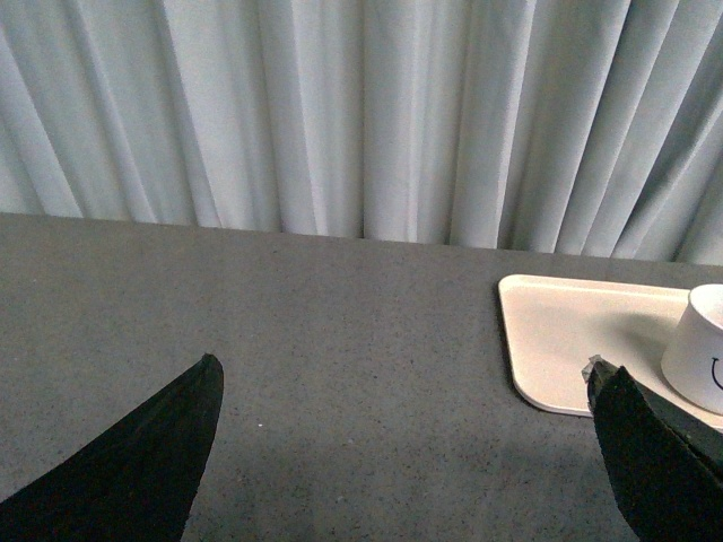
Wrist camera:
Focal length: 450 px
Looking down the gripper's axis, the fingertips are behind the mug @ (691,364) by 0.22 meters.
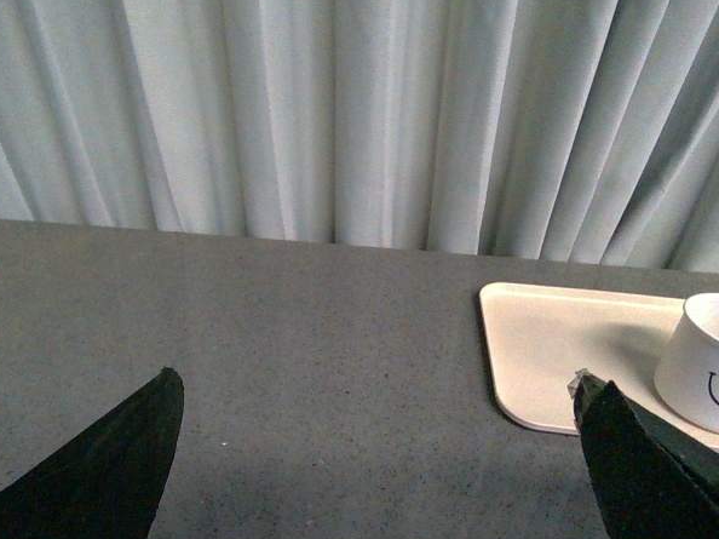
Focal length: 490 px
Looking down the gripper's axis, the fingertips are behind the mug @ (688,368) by 0.22 meters.
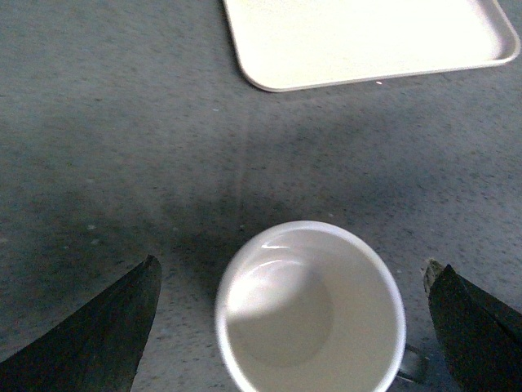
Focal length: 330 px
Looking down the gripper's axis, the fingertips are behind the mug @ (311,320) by 0.08 meters.
